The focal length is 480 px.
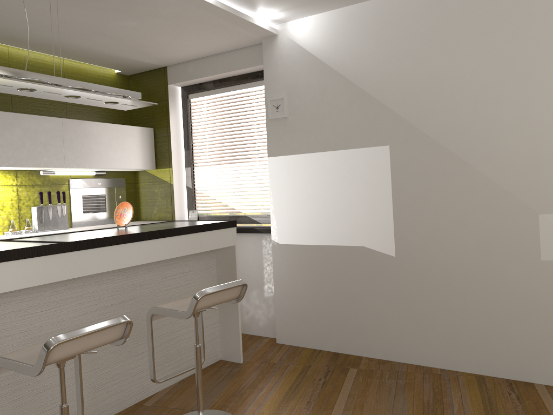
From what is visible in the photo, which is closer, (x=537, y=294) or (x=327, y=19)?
(x=537, y=294)

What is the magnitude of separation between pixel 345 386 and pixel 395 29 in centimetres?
257

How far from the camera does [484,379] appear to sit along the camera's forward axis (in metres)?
3.27

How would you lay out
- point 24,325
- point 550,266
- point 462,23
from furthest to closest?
point 462,23
point 550,266
point 24,325

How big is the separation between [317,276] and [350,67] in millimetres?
1703

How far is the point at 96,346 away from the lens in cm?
198

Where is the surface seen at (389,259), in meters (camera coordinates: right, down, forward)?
(0.86, 0.40, 3.65)

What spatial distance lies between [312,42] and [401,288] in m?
2.07

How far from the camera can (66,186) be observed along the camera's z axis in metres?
4.54

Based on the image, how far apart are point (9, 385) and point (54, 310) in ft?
1.37

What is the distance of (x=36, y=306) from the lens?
259 cm

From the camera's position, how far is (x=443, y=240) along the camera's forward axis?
3430 mm

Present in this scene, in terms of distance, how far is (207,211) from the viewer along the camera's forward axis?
4999 millimetres

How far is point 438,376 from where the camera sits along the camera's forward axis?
335 cm

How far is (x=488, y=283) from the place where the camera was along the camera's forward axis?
10.8 ft

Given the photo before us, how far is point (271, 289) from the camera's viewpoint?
14.4ft

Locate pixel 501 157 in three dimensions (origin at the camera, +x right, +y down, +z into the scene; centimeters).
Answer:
(150, -33, 320)

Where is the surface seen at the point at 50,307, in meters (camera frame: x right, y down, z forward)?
(-1.25, 0.55, 2.65)

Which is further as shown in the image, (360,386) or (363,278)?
(363,278)

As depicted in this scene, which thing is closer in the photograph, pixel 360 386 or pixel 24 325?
pixel 24 325

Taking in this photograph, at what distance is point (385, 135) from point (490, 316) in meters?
1.48

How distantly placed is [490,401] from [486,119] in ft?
5.94

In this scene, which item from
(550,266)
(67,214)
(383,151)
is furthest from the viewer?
(67,214)
